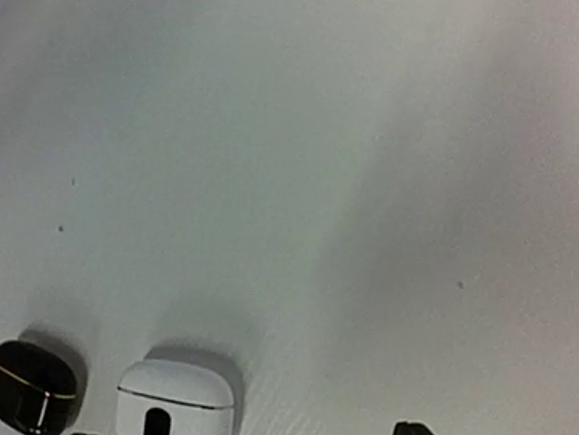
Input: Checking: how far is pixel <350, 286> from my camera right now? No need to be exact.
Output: Roughly 227 mm from the viewpoint.
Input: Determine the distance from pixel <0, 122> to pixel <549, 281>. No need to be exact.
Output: Just about 315 mm.
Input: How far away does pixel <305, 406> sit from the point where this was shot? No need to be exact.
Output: It's about 221 mm away.
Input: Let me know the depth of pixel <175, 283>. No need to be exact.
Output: It's about 250 mm away.
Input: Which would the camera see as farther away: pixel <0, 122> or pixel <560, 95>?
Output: Pixel <0, 122> is more distant.
